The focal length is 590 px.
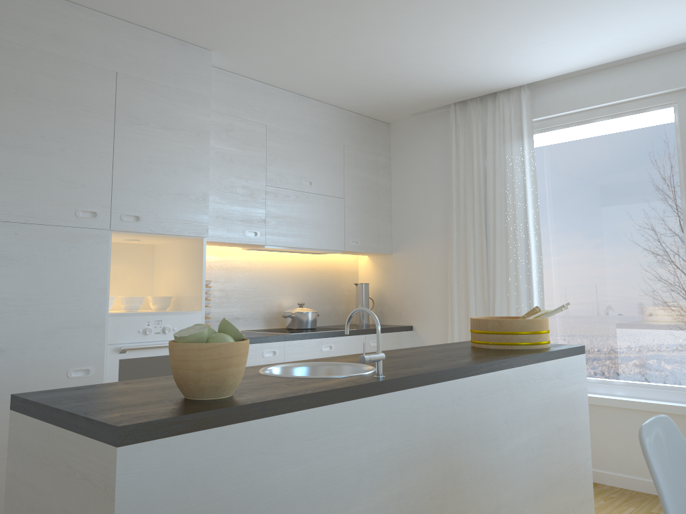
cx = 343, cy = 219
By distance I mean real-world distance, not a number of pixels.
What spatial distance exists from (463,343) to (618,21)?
197 cm

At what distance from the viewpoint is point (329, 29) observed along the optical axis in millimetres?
3361

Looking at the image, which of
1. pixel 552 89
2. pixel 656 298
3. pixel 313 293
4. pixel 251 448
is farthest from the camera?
pixel 313 293

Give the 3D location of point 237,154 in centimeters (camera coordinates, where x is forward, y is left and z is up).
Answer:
(397, 71, 44)

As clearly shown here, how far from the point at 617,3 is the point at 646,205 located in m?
1.37

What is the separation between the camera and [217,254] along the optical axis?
4.24m

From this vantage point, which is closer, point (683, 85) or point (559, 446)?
point (559, 446)

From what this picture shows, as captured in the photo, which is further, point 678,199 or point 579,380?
point 678,199

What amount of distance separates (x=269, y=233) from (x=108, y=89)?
1453 mm

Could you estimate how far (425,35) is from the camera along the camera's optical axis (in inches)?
136

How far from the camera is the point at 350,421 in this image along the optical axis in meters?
1.66

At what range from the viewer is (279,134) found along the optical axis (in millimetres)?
4265

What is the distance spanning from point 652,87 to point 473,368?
8.54 ft

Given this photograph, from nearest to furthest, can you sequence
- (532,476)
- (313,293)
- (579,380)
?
(532,476)
(579,380)
(313,293)

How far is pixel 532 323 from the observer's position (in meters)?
2.76

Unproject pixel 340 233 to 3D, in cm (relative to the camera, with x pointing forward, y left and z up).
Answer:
(464, 2, -11)

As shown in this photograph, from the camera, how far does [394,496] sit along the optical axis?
1.77 m

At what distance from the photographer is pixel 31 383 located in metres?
2.73

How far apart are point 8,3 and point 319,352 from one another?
2.72 m

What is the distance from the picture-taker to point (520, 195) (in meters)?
4.28

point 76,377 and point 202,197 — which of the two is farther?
point 202,197

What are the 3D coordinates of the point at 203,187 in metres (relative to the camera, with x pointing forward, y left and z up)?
(3.51, 0.83, 0.19)

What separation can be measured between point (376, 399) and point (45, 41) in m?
2.40
